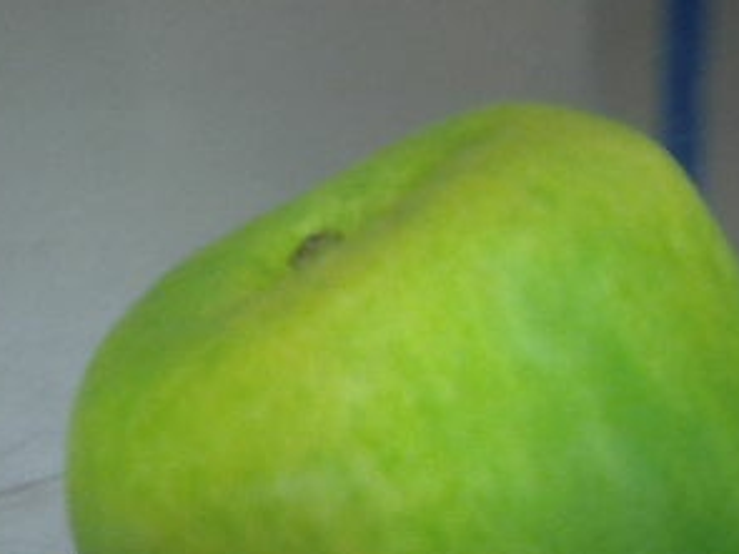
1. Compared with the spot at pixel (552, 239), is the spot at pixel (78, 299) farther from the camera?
Yes
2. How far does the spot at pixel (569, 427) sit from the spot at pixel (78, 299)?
Around 20.2 centimetres.
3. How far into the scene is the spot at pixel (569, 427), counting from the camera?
Looks like 13.4 centimetres.
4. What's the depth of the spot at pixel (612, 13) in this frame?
The camera is 27.8 centimetres from the spot at pixel (612, 13).
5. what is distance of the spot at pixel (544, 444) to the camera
About 13.3 centimetres.
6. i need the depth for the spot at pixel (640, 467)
It's roughly 13.3 centimetres from the lens.
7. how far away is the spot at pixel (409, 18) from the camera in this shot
Roughly 28.3 centimetres from the viewpoint.
